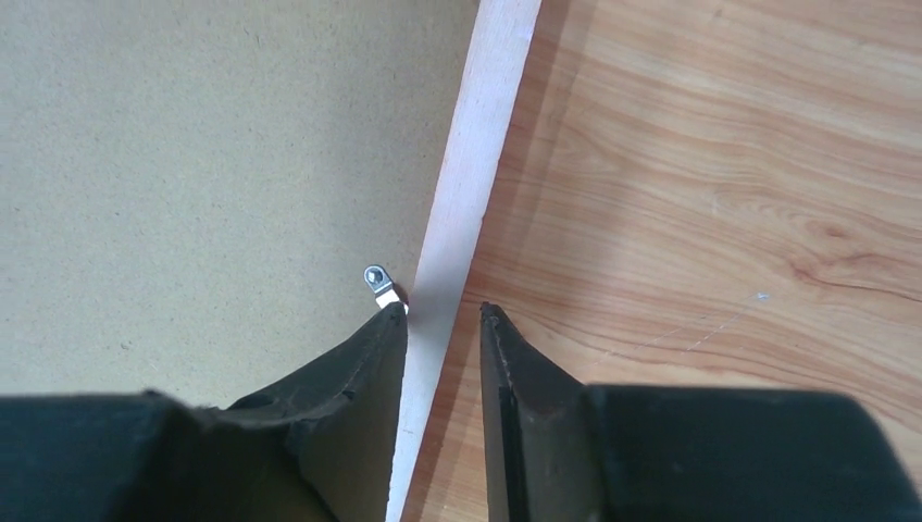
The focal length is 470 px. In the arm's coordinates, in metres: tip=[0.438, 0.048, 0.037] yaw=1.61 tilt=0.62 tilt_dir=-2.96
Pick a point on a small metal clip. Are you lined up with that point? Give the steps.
Small metal clip: pixel (379, 284)
Going straight down, the gripper lands at: (440, 308)
Error right in the image: about -0.023 m
Error up in the image: about 0.006 m
Image right, in the arm's axes = (cos(yaw), sin(yaw)) = (cos(1.61), sin(1.61)) = (-0.039, 0.999)
Image up, in the arm's axes = (-sin(yaw), cos(yaw)) = (-0.999, -0.039)
Move = error right * image right + error up * image up = -0.023 * (-0.039, 0.999) + 0.006 * (-0.999, -0.039) = (-0.005, -0.023) m
New position = tip + move = (0.438, 0.048) + (-0.005, -0.023) = (0.433, 0.025) m
Distance to move = sqrt((-0.005)^2 + (-0.023)^2) = 0.024 m
Lined up (within 0.02 m)? 0.024 >= 0.02, so no
